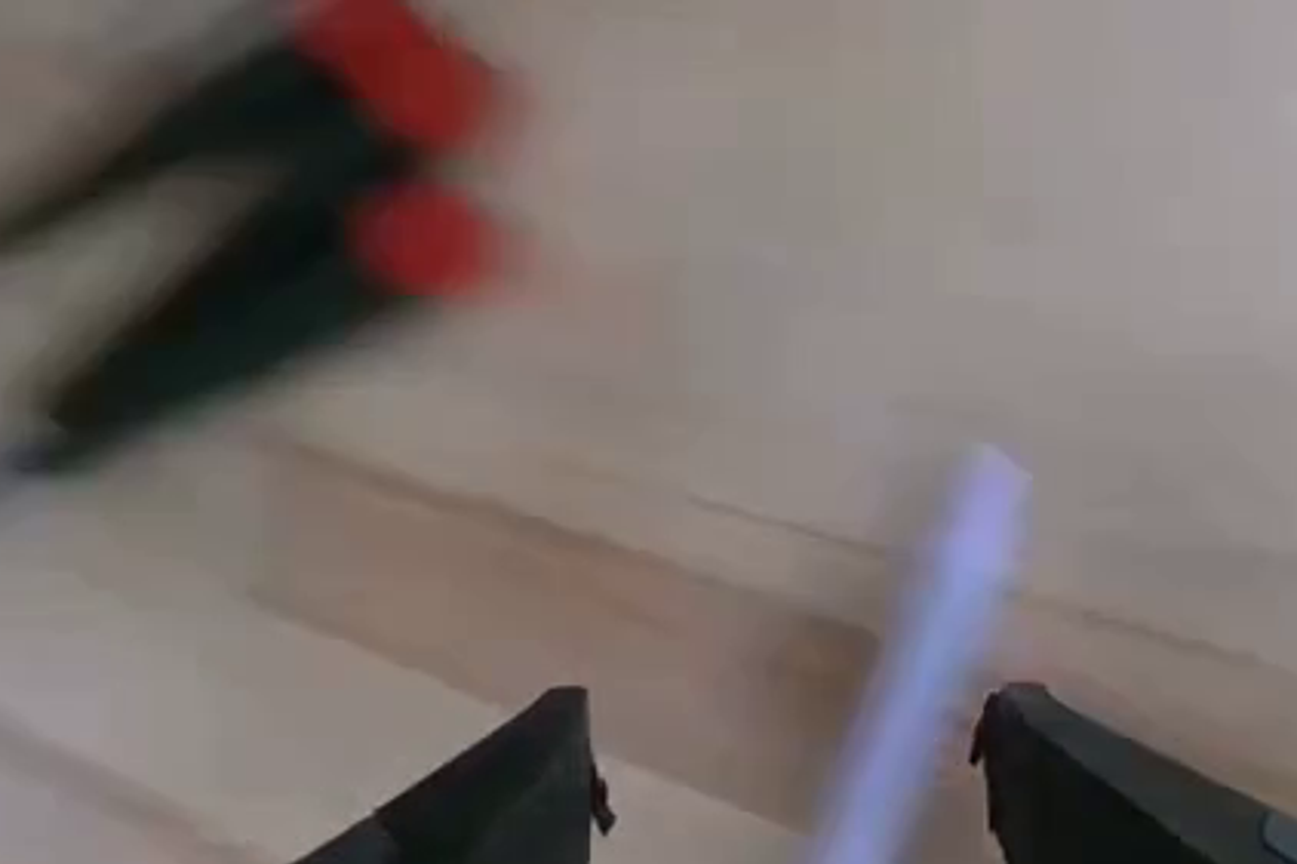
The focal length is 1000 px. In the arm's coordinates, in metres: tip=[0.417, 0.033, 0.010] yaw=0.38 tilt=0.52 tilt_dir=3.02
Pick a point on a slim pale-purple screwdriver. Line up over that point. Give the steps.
Slim pale-purple screwdriver: pixel (889, 739)
Spot straight below the gripper: (859, 681)
Gap right in the image ≈ 0.005 m
Gap up in the image ≈ -0.007 m
Image right, in the arm's axes = (cos(yaw), sin(yaw)) = (cos(0.38), sin(0.38)) = (0.929, 0.371)
Image up, in the arm's axes = (-sin(yaw), cos(yaw)) = (-0.371, 0.929)
Move = gap right × image right + gap up × image up = 0.005 × (0.929, 0.371) + (-0.007) × (-0.371, 0.929) = (0.007, -0.005) m
New position = tip + move = (0.417, 0.033) + (0.007, -0.005) = (0.424, 0.028) m
Distance to move = √(0.007² + (-0.005)²) = 0.009 m
Lined up to begin with (within 0.02 m)? 0.009 < 0.02, so yes
